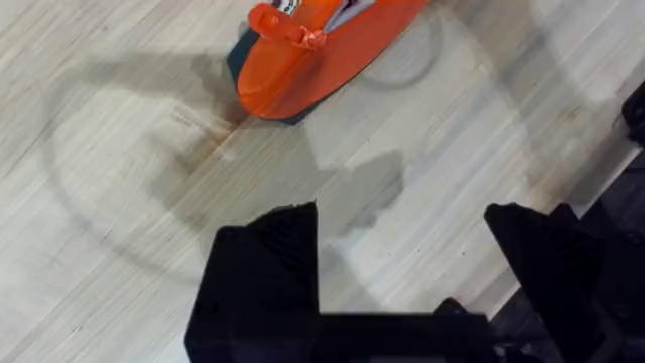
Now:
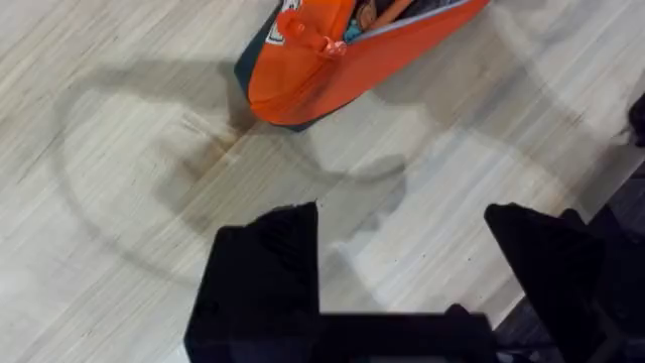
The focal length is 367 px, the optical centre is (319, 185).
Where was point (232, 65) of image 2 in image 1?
[225, 56]
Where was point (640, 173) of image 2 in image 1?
[632, 168]
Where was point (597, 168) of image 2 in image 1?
[590, 163]
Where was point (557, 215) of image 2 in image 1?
[551, 209]
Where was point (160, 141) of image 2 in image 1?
[152, 134]
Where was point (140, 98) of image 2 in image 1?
[131, 90]
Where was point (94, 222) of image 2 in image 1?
[84, 216]
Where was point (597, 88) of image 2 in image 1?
[591, 82]
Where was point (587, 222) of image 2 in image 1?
[579, 216]
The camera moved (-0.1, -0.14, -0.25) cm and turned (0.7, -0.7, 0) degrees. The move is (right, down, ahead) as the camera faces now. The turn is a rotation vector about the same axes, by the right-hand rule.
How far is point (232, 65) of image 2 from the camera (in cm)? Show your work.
Match in image 1: (225, 56)
Lens distortion: small
Without the rotation = (225, 56) rotated by (-0.7, 0.7, 0) degrees = (230, 61)
Disparity in y = 61 − 65 = -4 px, too small to triangulate
Depth ≈ 30.3 cm
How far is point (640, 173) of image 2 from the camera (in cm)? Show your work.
Match in image 1: (632, 168)
Lens distortion: small
Without the rotation = (632, 168) rotated by (-0.7, 0.7, 0) degrees = (640, 172)
Disparity in y = 172 − 173 = -1 px, too small to triangulate
Depth ≈ 45.1 cm
